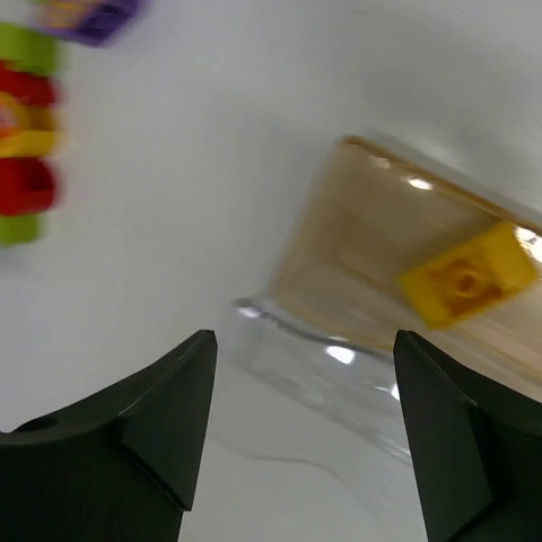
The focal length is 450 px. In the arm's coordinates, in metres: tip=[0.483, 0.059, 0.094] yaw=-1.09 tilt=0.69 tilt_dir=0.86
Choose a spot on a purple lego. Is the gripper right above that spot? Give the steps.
Purple lego: pixel (90, 23)
Where the gripper would land: (363, 274)
Error right in the image ≈ -0.151 m
Error up in the image ≈ 0.139 m
Image right, in the arm's axes = (cos(yaw), sin(yaw)) = (cos(-1.09), sin(-1.09)) = (0.462, -0.887)
Image up, in the arm's axes = (-sin(yaw), cos(yaw)) = (0.887, 0.462)
Move = error right * image right + error up * image up = -0.151 * (0.462, -0.887) + 0.139 * (0.887, 0.462) = (0.054, 0.198) m
Target = tip + move = (0.483, 0.059) + (0.054, 0.198) = (0.537, 0.257) m
Length of the move = sqrt(0.054^2 + 0.198^2) = 0.205 m
Lined up (within 0.02 m)? 0.205 >= 0.02, so no
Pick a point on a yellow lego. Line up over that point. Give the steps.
Yellow lego: pixel (487, 270)
Where the gripper would land: (363, 274)
Error right in the image ≈ 0.063 m
Error up in the image ≈ 0.010 m
Image right, in the arm's axes = (cos(yaw), sin(yaw)) = (cos(-1.09), sin(-1.09)) = (0.462, -0.887)
Image up, in the arm's axes = (-sin(yaw), cos(yaw)) = (0.887, 0.462)
Move = error right * image right + error up * image up = 0.063 * (0.462, -0.887) + 0.010 * (0.887, 0.462) = (0.038, -0.051) m
Target = tip + move = (0.483, 0.059) + (0.038, -0.051) = (0.521, 0.008) m
Length of the move = sqrt(0.038^2 + (-0.051)^2) = 0.064 m
Lined up before the move (within 0.02 m)? 0.064 >= 0.02, so no
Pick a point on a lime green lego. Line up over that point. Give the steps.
Lime green lego: pixel (29, 51)
Where the gripper would land: (363, 274)
Error right in the image ≈ -0.196 m
Error up in the image ≈ 0.127 m
Image right, in the arm's axes = (cos(yaw), sin(yaw)) = (cos(-1.09), sin(-1.09)) = (0.462, -0.887)
Image up, in the arm's axes = (-sin(yaw), cos(yaw)) = (0.887, 0.462)
Move = error right * image right + error up * image up = -0.196 * (0.462, -0.887) + 0.127 * (0.887, 0.462) = (0.022, 0.233) m
Target = tip + move = (0.483, 0.059) + (0.022, 0.233) = (0.505, 0.292) m
Length of the move = sqrt(0.022^2 + 0.233^2) = 0.234 m
Lined up before the move (within 0.02 m)? 0.234 >= 0.02, so no
